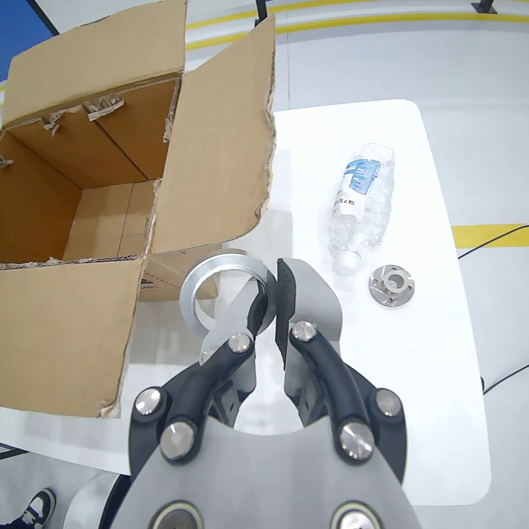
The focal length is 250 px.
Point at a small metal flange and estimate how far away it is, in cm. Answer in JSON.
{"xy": [390, 286], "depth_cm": 30.9}
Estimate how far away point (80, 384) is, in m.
0.159
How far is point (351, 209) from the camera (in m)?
0.313
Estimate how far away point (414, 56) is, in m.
1.332
